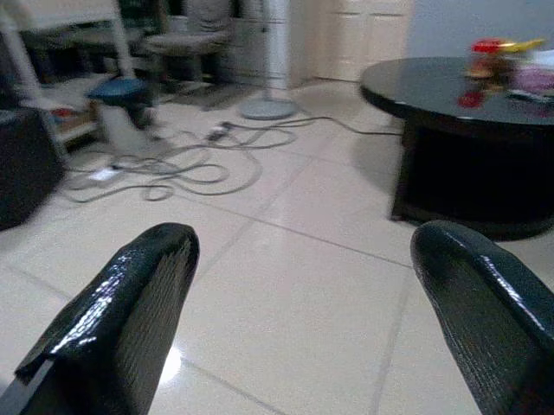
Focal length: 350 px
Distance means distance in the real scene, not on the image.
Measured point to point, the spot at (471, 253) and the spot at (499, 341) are 1.8 cm apart.
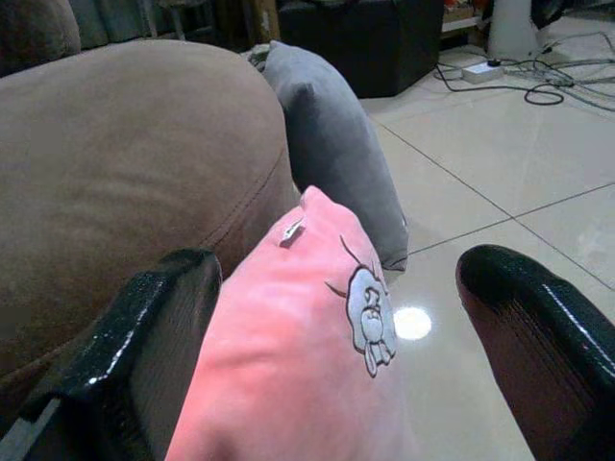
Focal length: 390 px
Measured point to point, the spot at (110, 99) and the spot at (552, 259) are 73.9 cm apart.
